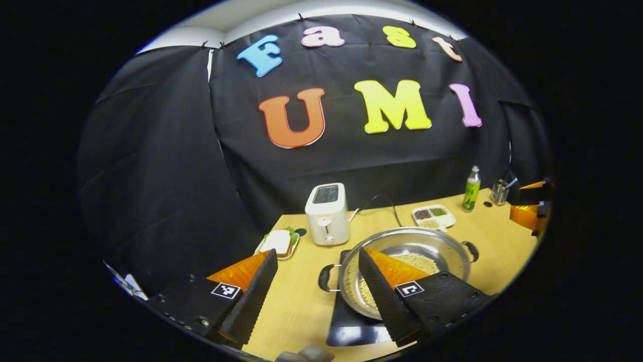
farther target (point (429, 214), point (346, 173)) = Point (346, 173).
point (236, 235) depth value = 707 millimeters.
point (442, 106) observed depth = 533 millimeters.
distance from point (429, 214) to point (442, 106) = 598 millimeters.
depth reading for point (442, 161) = 631 millimeters.
